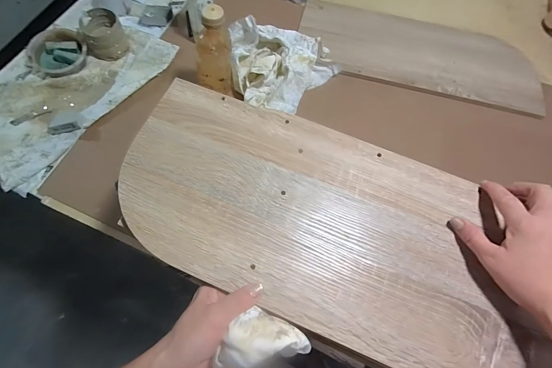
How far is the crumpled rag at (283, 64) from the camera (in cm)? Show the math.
Opposite edges: (232, 70), (339, 70)
Real size: about 24.3 cm
Size in the image = 339 - 232 = 107 px
Focal length: about 300 px
Depth = focal length * real size / size in the image = 300 * 24.3 / 107 = 68.1 cm
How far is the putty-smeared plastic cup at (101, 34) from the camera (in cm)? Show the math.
Opposite edges: (92, 8), (114, 60)
Real size: about 13.9 cm
Size in the image = sqrt((114 - 92)^2 + (60 - 8)^2) = 56 px
Depth = focal length * real size / size in the image = 300 * 13.9 / 56 = 74.5 cm
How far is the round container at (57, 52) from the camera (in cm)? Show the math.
Opposite edges: (26, 52), (87, 52)
Real size: about 14.7 cm
Size in the image = 87 - 26 = 61 px
Depth = focal length * real size / size in the image = 300 * 14.7 / 61 = 72.3 cm
